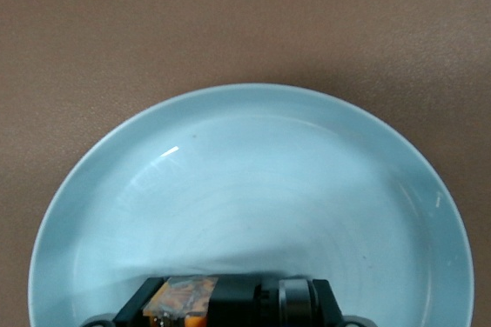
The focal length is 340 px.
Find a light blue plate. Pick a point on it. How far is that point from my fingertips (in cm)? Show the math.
Where the fingertips would meet: at (236, 304), depth ≈ 16.4 cm
Light blue plate: at (283, 181), depth ≈ 14.7 cm
Forward = object depth - fingertip depth = 14.7 - 16.4 = -1.7 cm
Right of the fingertips ≈ 2.1 cm
Down from the fingertips ≈ -6.0 cm
Total distance = √(forward² + right² + down²) = √((-1.7)² + 2.1² + (-6.0)²) = 6.6 cm
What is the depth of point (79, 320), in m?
0.152
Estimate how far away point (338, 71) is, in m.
0.148
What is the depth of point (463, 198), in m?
0.159
